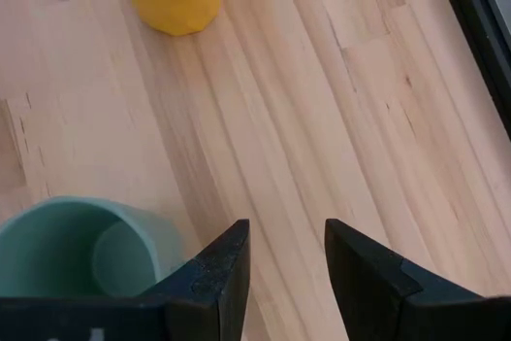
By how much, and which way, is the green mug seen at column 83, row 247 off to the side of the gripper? 13.5 centimetres left.
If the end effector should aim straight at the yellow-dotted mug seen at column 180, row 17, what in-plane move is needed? 7.1 centimetres left / 8.5 centimetres up.
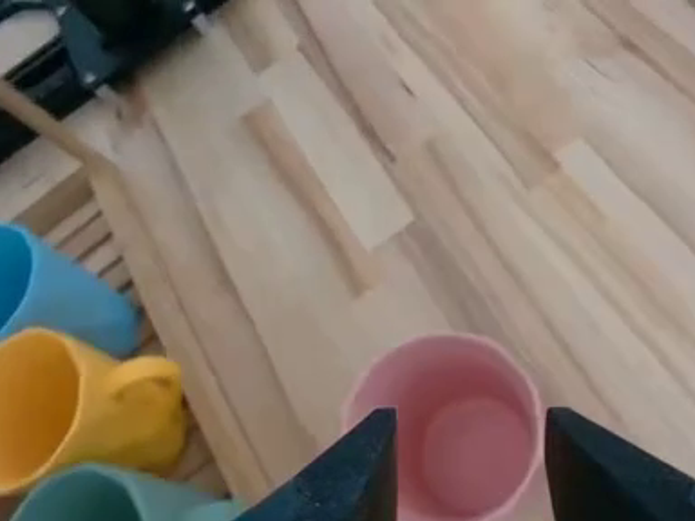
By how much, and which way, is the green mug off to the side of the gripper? 18.0 centimetres left.
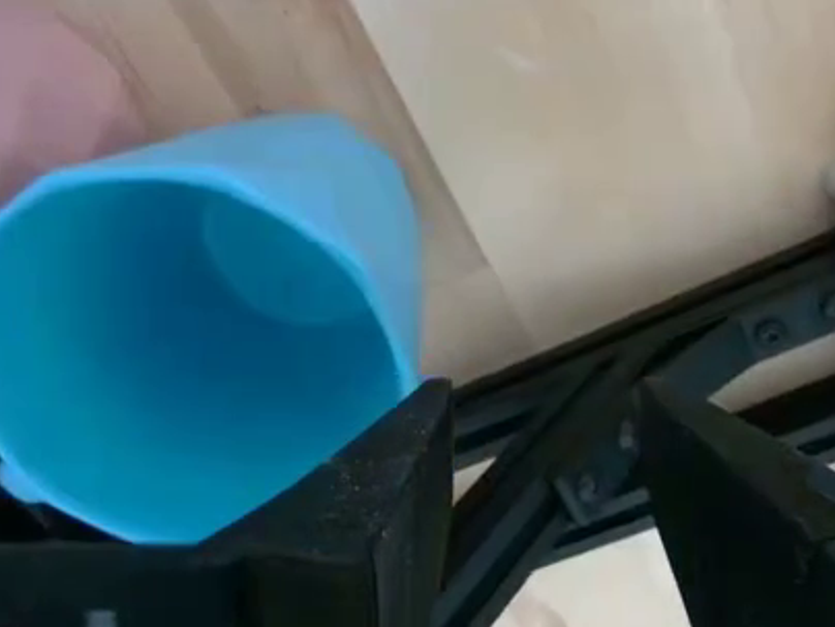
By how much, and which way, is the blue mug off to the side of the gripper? 10.3 centimetres left.
